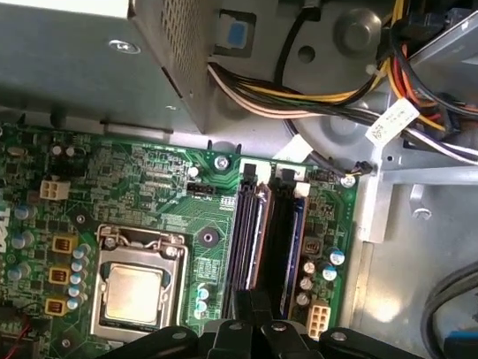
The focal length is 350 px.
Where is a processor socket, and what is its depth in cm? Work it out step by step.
Pixel: (142, 263)
Opposite edges: (96, 281), (181, 290)
Size in pixels = sqrt((181 - 96)**2 + (290 - 281)**2) = 85 px
Real size ~ 4.9 cm
Distance = focal length * real size / size in pixels = 350 * 4.9 / 85 = 20.2 cm
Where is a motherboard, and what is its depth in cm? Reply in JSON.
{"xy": [85, 242], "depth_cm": 20.2}
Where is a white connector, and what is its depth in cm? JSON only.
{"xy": [54, 191], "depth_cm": 19.4}
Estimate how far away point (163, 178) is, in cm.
20.0
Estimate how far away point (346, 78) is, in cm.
20.5
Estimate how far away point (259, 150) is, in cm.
20.7
